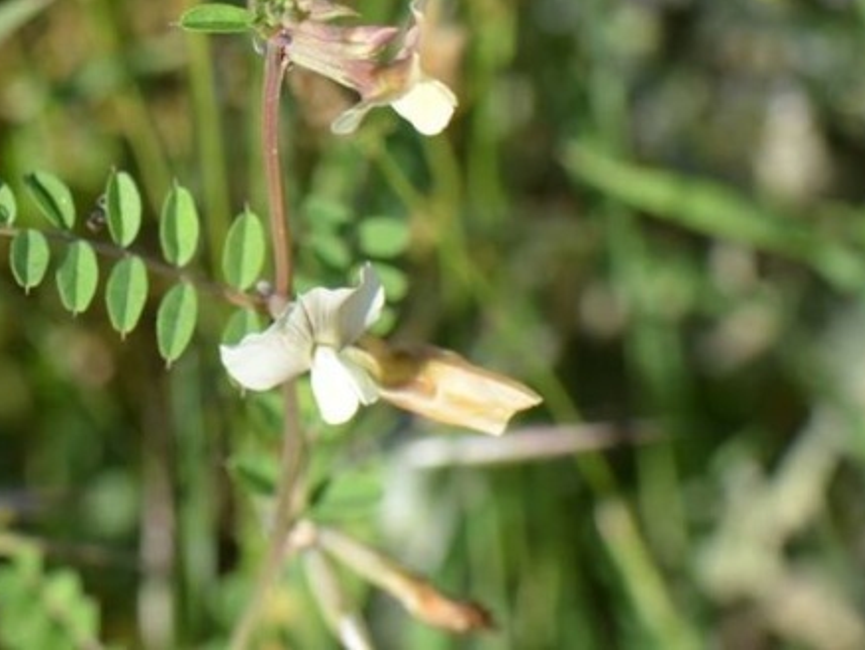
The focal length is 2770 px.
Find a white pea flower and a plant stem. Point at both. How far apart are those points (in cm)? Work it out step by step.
White pea flower: at (371, 365), depth ≈ 25.7 cm
Plant stem: at (289, 393), depth ≈ 26.2 cm
Gap in the image plane ≈ 0.8 cm
Depth gap = 26.2 - 25.7 = 0.5 cm
Distance = √(gap in the image plane² + depth gap²) = √(0.8² + 0.5²) = 0.9 cm
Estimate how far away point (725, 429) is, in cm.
39.3
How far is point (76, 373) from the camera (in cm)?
35.8
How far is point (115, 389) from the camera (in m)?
0.36
